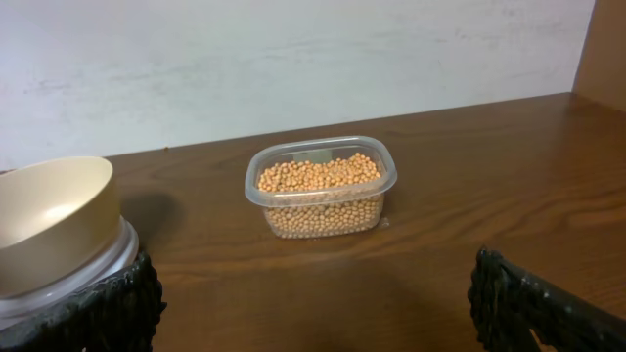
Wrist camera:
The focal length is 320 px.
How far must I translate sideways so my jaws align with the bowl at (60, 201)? left by 0.299 m
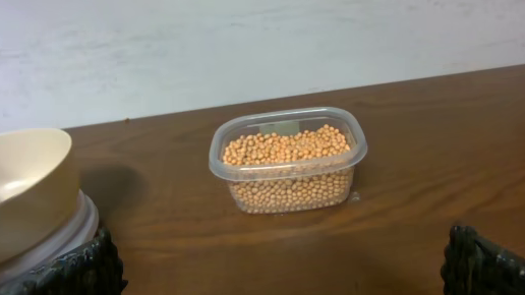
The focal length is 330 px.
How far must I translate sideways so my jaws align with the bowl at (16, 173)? left by 0.298 m
